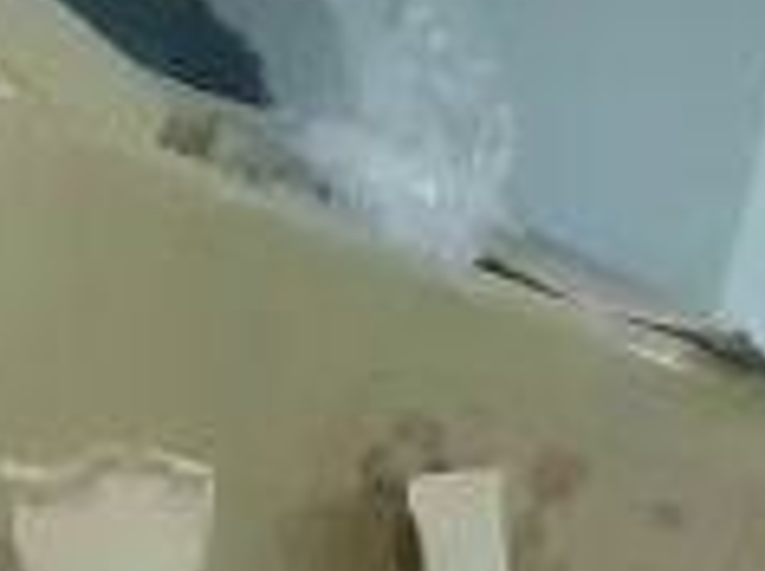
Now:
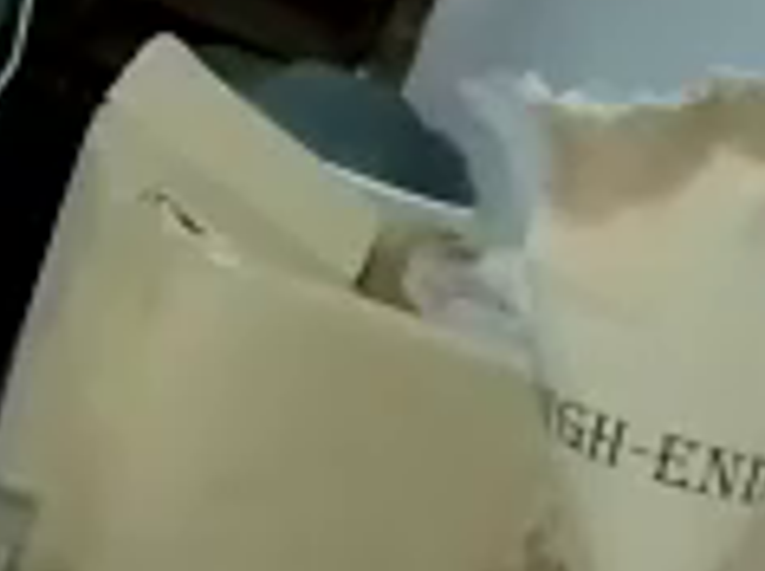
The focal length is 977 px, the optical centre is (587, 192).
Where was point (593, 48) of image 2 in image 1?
out of view
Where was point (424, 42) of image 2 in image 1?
out of view
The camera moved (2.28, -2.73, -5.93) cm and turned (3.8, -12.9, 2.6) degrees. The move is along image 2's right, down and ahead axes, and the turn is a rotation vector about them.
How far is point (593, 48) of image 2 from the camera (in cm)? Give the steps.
Match in image 1: out of view, so can't triangulate
Depth by eye ≈ 151.4 cm
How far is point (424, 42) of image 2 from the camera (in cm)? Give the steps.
Match in image 1: out of view, so can't triangulate
Depth by eye ≈ 236.6 cm
